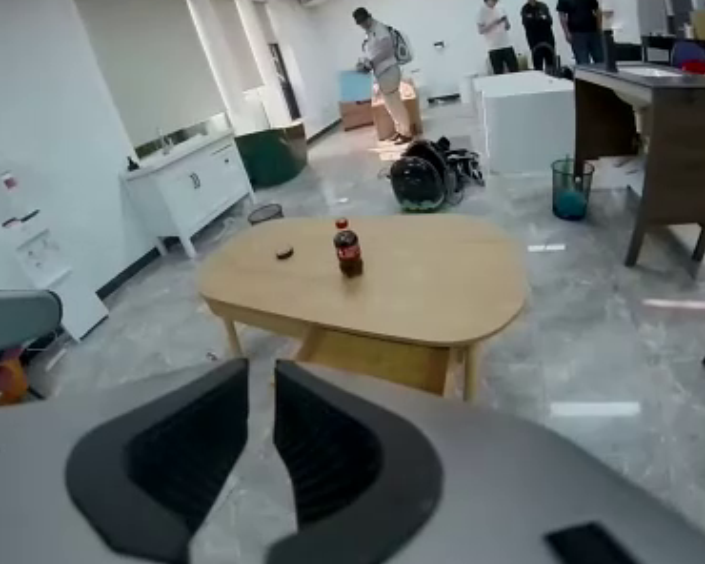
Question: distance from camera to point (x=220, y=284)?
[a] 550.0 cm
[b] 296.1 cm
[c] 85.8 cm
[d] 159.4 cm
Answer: c

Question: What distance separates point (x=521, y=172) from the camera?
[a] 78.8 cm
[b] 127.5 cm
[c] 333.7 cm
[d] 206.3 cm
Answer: d

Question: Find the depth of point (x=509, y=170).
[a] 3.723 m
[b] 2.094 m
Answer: b

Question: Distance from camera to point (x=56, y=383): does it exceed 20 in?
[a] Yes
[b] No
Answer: a

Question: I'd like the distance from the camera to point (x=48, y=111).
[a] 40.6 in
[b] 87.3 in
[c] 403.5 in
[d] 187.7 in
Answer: a

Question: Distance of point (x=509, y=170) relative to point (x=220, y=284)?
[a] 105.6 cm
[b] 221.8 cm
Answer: b

